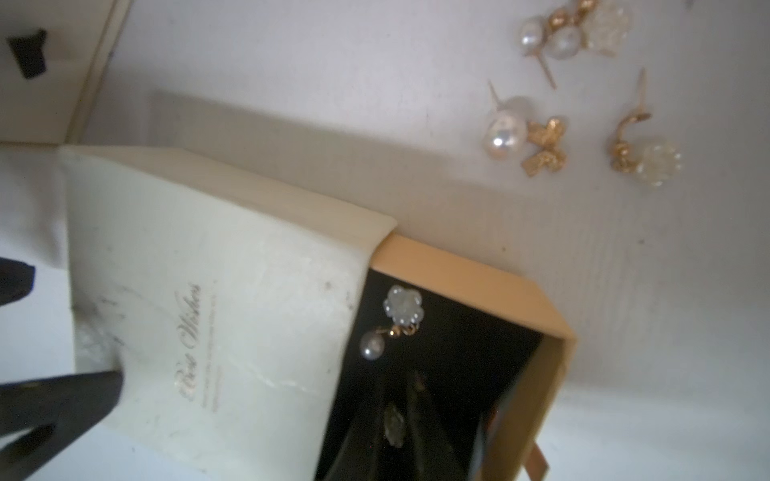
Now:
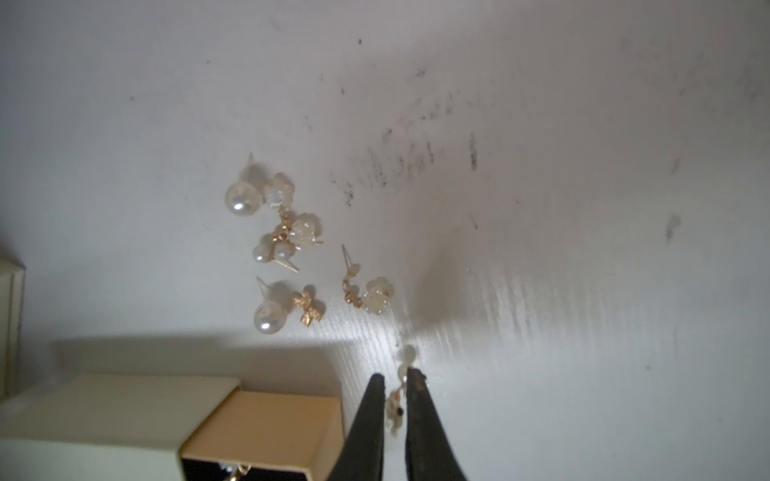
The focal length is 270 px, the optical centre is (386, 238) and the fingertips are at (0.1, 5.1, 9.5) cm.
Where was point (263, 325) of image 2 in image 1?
[496, 141]
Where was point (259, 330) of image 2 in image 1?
[486, 147]
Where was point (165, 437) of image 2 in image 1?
[349, 233]
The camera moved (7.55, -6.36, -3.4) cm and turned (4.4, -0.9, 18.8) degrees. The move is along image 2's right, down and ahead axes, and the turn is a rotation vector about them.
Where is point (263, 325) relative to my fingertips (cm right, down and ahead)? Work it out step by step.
In image 1: (496, 141)
Lens distortion: small
Without the rotation = (496, 141) rotated by (-4.4, 0.9, -18.8) degrees = (465, 133)
Disparity in x = 465 - 263 = 202 px
Pixels from centre = 465 - 386 = 79 px
Depth = (focal length * move right - pixels from centre * move ahead) / disparity = (270 * 7.55 - 79 * (-3.4)) / 202 = (2038.5 - (-268.6)) / 202 = 2307.1 / 202 = 11.4 cm
Right of the camera ~ -5.2 cm
Down from the camera ~ 3.5 cm
Offset = (right, down, depth) - fingertips = (-5.2, 3.5, 11.4) - (0.1, 5.1, 9.5) = (-5.3, -1.6, 1.9) cm
If I closed now, would that point be between the fingertips? no
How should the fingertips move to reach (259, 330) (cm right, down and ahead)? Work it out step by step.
In image 1: (486, 147)
Lens distortion: small
Without the rotation = (486, 147) rotated by (-4.4, 0.9, -18.8) degrees = (457, 142)
Disparity in x = 457 - 259 = 198 px
Pixels from centre = 457 - 386 = 71 px
Depth = (focal length * move right - pixels from centre * move ahead) / disparity = (270 * 7.55 - 71 * (-3.4)) / 198 = (2038.5 - (-241.4)) / 198 = 2279.9 / 198 = 11.5 cm
Right of the camera ~ -5.4 cm
Down from the camera ~ 3.7 cm
Offset = (right, down, depth) - fingertips = (-5.4, 3.7, 11.5) - (0.1, 5.1, 9.5) = (-5.5, -1.4, 2.0) cm
If I closed now, would that point be between the fingertips? no
